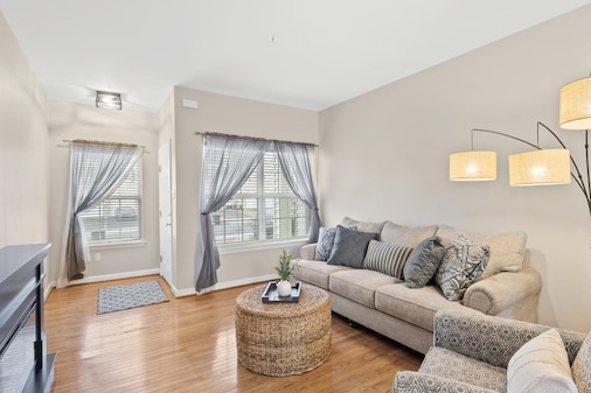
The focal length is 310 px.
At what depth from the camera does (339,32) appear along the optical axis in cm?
265

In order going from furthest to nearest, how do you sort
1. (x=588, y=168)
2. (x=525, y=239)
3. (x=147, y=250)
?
(x=147, y=250)
(x=525, y=239)
(x=588, y=168)

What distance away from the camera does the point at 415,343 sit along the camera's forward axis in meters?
2.34

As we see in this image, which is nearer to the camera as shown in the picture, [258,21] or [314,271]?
[258,21]

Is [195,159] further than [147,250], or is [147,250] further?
[147,250]

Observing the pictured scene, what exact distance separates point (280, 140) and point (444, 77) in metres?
2.33

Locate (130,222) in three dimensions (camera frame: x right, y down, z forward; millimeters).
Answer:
(-2593, 412, 4954)

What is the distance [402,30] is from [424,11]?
0.96 feet

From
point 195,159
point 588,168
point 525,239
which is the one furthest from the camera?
point 195,159

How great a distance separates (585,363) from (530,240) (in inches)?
72.6

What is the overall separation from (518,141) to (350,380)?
2423mm

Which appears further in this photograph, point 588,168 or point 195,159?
point 195,159

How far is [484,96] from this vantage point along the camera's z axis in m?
2.88

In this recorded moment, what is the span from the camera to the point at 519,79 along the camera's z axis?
2.63 meters

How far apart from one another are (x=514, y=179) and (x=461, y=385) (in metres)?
1.68

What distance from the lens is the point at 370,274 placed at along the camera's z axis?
302 centimetres

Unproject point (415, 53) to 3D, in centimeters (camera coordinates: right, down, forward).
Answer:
(119, -141, 303)

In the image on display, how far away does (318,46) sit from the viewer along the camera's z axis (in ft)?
9.50

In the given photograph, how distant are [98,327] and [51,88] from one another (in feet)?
9.80

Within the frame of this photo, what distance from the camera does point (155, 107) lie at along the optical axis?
15.8ft

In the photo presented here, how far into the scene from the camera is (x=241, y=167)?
4333 millimetres

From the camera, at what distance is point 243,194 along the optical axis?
14.9 ft

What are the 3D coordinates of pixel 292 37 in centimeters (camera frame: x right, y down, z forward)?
(-2, -139, 275)
